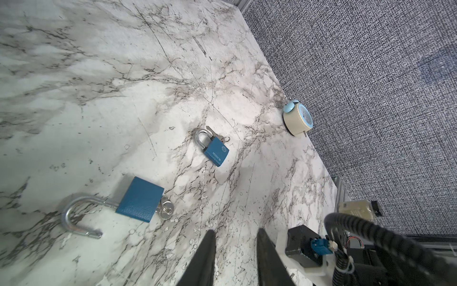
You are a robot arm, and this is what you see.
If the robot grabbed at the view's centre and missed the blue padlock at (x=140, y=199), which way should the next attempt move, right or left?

left

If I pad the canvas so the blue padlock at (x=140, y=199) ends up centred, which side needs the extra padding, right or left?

left

